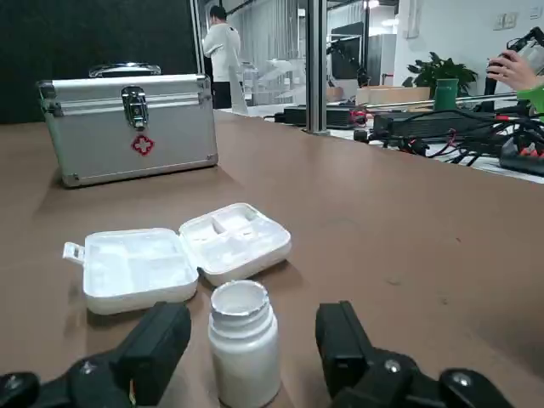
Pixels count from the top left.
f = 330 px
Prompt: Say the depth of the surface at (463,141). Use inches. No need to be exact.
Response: about 26 in

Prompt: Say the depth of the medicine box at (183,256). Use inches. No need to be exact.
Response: about 11 in

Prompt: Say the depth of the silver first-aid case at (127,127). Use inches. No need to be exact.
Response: about 20 in

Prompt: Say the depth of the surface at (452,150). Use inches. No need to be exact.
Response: about 25 in

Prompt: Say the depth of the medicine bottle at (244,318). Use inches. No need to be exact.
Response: about 5 in

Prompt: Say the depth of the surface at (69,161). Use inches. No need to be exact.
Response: about 19 in

